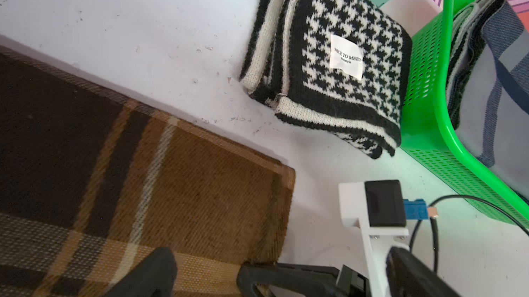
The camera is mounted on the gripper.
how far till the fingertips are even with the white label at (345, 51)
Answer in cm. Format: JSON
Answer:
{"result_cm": 22.3}
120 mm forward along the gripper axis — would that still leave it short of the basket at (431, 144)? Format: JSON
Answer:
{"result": true}
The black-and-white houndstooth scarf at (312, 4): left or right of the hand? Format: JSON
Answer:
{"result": "right"}
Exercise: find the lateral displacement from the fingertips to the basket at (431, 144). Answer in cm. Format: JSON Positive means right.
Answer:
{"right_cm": 19.0}
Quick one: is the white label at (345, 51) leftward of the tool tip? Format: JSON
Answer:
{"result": false}
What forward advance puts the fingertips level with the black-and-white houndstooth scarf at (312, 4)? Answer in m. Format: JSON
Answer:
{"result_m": 0.212}
